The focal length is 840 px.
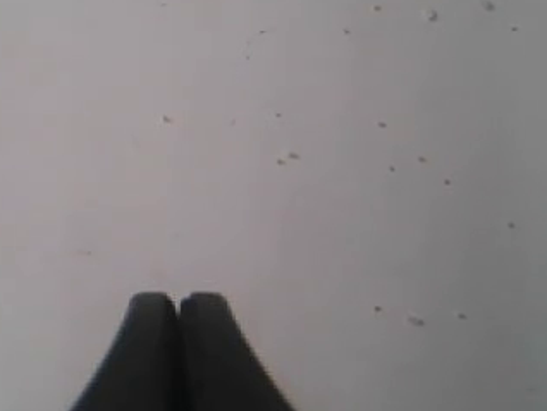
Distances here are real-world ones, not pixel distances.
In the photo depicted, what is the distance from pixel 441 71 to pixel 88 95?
0.118 metres

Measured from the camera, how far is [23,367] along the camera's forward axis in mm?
244

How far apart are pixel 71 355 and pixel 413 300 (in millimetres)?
108

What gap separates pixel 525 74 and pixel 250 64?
0.309 ft

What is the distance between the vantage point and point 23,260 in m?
0.248

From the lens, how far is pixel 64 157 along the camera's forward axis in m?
0.254

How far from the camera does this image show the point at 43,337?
0.247 meters

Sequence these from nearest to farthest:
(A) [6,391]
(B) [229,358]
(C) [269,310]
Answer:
(B) [229,358] → (A) [6,391] → (C) [269,310]

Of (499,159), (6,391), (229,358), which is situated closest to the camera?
(229,358)

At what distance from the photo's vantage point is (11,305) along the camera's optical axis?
0.245 m

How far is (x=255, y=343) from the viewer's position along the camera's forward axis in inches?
10.39

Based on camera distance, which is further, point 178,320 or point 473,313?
point 473,313

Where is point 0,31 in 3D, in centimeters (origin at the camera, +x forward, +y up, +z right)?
(25.3, 5.4, -8.5)

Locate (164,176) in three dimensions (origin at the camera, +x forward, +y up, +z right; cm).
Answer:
(26.2, 0.9, -3.4)

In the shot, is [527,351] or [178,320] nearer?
[178,320]

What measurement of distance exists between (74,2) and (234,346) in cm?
18.9

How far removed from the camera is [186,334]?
10.2 cm

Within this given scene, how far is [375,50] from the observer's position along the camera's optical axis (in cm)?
28.5

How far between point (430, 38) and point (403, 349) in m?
0.102

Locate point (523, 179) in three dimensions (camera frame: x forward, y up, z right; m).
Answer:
(0.293, 0.009, 0.081)

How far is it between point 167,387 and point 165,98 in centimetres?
18.4

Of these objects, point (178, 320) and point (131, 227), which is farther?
point (131, 227)

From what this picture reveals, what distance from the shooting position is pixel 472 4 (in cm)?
29.5
